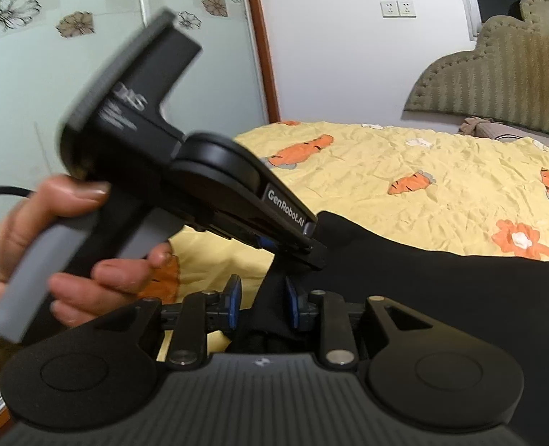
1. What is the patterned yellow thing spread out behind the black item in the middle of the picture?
It is a yellow bed covering with an orange floral pattern.
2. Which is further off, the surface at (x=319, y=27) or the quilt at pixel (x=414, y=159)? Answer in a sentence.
Comparing how far the surface at (x=319, y=27) and the quilt at pixel (x=414, y=159) are from the camera, the farther is the surface at (x=319, y=27).
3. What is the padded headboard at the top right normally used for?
It is normally used at the head of a bed to support and cushion someone sitting up.
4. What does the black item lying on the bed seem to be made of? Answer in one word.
Fabric
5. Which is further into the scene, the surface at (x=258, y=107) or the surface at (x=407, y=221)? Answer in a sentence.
Comparing the surface at (x=258, y=107) with the surface at (x=407, y=221), the object at greater depth is the surface at (x=258, y=107).
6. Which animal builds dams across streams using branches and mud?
Beavers build dams across streams using branches and mud.
